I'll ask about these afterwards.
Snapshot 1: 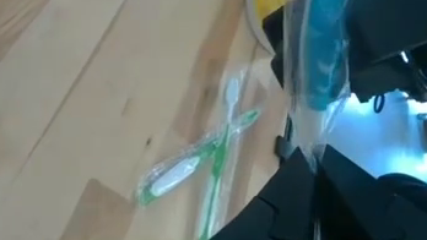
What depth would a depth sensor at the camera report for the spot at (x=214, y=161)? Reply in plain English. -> The camera is 39.7 centimetres from the spot at (x=214, y=161).
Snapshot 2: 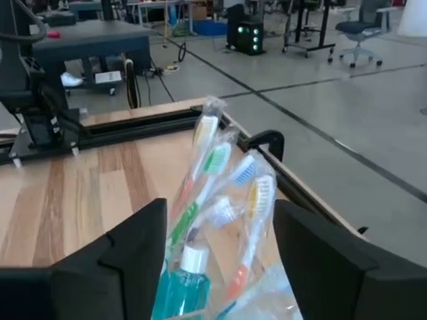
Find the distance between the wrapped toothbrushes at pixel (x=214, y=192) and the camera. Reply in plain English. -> About 25.1 centimetres.
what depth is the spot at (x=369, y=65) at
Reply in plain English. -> Its depth is about 422.3 centimetres.
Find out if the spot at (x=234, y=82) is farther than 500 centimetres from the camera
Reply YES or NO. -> NO
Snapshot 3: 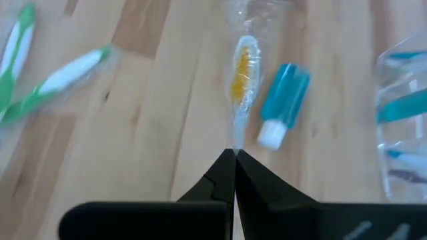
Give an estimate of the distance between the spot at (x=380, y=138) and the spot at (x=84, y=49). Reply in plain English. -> I'd say 33.5 centimetres.
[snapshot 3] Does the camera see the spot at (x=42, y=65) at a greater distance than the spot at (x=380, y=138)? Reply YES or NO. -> NO
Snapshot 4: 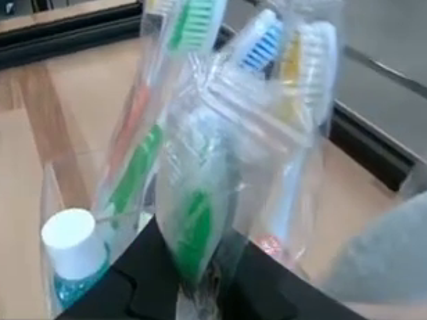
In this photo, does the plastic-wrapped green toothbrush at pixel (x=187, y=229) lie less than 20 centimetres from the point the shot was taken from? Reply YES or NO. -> YES
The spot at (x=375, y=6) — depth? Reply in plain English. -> Roughly 297.3 centimetres from the viewpoint.
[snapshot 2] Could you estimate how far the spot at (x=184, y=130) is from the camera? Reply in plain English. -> Maybe 64.6 centimetres.
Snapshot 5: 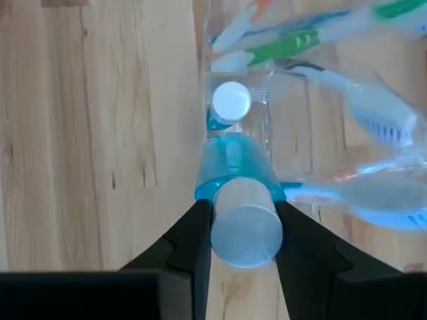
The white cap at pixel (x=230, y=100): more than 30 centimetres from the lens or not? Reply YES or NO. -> NO
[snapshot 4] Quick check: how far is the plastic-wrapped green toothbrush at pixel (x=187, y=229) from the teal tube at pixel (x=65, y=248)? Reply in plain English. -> Approximately 10.6 centimetres.
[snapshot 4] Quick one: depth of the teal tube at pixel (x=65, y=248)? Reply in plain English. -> Close to 17.0 centimetres.
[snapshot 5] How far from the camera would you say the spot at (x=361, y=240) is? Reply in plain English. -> I'd say 27.4 centimetres.
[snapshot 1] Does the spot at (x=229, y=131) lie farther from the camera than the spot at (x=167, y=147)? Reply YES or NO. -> YES
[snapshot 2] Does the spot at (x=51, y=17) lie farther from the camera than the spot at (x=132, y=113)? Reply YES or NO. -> YES
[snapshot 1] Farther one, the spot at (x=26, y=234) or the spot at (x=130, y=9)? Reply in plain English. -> It would be the spot at (x=130, y=9).
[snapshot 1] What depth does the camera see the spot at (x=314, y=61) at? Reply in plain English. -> I'd say 10.6 centimetres.
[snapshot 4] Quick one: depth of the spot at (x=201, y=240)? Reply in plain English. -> It's roughly 8.0 centimetres from the lens.
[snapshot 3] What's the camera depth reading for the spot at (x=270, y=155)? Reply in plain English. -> Looks like 21.9 centimetres.
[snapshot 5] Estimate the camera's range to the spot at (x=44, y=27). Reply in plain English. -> 25.6 centimetres.
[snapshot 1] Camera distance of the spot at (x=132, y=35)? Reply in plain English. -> About 34.1 centimetres.
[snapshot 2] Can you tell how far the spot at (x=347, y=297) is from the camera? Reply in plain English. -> Depth: 6.5 centimetres.
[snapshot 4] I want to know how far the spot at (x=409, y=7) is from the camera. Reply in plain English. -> 294.9 centimetres.
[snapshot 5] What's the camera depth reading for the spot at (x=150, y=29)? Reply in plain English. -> Approximately 26.3 centimetres.
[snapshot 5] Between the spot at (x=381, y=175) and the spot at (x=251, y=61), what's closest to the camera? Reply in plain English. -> The nearer one is the spot at (x=381, y=175).
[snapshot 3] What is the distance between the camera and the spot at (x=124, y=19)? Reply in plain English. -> It's about 22.9 centimetres away.
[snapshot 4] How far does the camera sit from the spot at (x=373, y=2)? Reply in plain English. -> The spot at (x=373, y=2) sits about 303.7 centimetres away.
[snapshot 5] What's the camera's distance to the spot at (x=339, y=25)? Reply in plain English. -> Maybe 14.3 centimetres.
